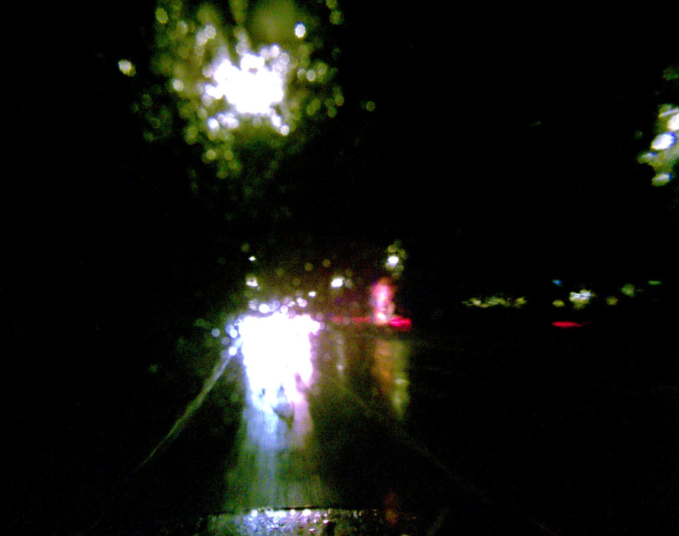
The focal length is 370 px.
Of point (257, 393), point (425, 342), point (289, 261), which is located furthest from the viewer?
point (289, 261)

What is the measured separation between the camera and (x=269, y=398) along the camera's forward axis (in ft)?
25.1

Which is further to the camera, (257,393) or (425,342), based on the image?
(425,342)

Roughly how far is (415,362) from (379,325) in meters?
17.8

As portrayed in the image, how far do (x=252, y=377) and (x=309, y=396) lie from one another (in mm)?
3398

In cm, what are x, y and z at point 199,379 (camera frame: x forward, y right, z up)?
(922, -362, -287)

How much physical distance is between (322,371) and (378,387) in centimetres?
325

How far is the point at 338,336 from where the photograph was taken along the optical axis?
29.0 meters

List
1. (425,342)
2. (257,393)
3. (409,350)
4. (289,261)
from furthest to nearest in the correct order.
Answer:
(289,261)
(425,342)
(409,350)
(257,393)

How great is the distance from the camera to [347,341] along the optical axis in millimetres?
23835

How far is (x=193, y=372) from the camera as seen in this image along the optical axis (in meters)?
10.9

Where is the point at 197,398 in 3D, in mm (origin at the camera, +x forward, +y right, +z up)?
(7250, -2923, -2661)

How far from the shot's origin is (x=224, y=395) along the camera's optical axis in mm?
8103

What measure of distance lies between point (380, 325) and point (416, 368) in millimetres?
19054

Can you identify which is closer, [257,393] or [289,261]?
[257,393]

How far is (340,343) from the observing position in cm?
2118

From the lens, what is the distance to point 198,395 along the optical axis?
300 inches

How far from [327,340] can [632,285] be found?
772 inches

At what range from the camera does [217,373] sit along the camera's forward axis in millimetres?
10571

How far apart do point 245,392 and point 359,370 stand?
3.87 meters

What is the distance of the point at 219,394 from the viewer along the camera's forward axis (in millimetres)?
8304

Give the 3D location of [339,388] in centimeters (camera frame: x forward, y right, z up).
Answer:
(847, 2, -281)
